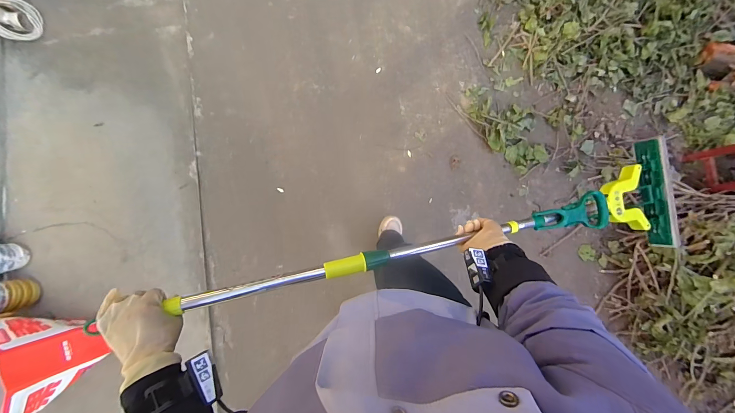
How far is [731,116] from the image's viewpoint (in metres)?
1.458

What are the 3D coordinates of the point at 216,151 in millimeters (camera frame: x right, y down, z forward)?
(-710, -257, 1480)

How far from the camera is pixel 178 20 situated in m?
1.518

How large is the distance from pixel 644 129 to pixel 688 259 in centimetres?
61.4

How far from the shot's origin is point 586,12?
4.464 feet

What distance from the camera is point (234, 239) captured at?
1.438 metres

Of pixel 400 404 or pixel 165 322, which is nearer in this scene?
pixel 400 404

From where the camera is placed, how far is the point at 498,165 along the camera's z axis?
4.782 feet

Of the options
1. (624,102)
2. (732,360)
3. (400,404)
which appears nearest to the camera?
(400,404)

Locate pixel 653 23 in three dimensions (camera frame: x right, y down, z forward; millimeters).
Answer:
(1273, -813, 1404)

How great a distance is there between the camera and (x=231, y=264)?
1.423 metres

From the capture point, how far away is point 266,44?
1481 millimetres

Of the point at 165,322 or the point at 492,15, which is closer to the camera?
the point at 165,322

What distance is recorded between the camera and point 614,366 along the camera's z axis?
242mm

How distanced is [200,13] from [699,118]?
2389 mm

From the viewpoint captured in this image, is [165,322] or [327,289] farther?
[327,289]

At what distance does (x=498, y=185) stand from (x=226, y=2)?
5.085ft

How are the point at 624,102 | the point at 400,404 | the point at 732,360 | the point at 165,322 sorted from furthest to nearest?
the point at 624,102 > the point at 732,360 > the point at 165,322 > the point at 400,404

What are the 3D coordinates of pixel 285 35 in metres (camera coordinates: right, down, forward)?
(-0.383, -0.805, 1.484)

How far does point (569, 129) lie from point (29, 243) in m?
2.441

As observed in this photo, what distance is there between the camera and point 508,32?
1488mm

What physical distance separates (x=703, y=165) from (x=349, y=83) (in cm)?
163.3

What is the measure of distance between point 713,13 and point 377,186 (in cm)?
170.3
